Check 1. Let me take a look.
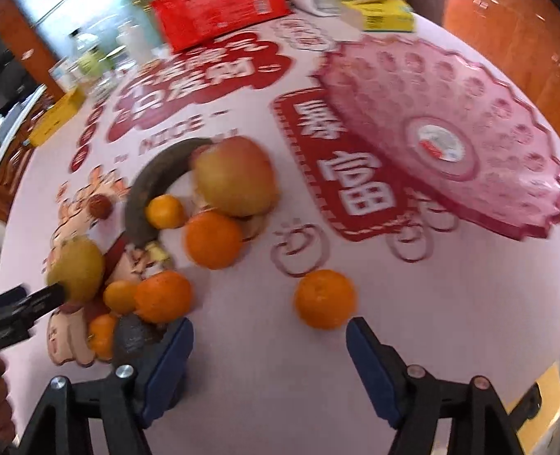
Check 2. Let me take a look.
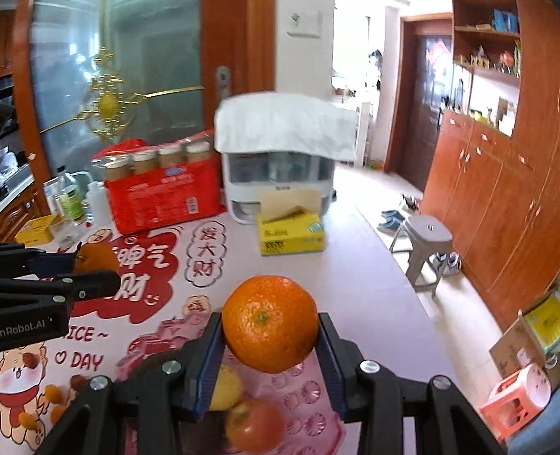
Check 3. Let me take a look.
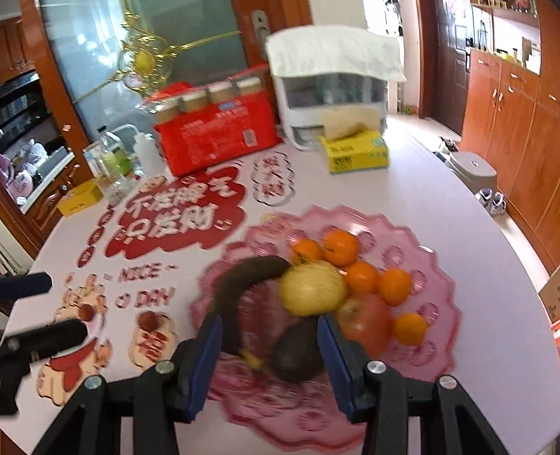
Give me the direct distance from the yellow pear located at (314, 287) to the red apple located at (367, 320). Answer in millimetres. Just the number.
64
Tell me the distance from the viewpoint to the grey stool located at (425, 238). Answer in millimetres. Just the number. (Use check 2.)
1152
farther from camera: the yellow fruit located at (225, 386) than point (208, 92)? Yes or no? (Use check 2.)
no
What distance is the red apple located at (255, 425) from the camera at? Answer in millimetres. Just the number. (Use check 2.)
200
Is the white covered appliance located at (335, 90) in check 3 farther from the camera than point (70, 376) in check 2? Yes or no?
yes
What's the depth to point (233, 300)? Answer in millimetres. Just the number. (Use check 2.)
106
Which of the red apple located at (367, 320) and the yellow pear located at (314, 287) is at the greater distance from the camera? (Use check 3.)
yellow pear
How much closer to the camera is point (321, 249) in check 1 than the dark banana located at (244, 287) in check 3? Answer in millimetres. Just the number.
65
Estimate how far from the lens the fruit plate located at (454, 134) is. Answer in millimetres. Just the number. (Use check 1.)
222
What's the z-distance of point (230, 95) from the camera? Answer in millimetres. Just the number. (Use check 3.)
531
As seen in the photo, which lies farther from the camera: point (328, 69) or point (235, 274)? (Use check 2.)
point (328, 69)
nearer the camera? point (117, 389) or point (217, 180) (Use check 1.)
point (117, 389)
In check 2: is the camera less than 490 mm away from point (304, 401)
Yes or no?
yes
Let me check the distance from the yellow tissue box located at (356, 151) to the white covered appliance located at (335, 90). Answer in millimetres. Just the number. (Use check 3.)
162
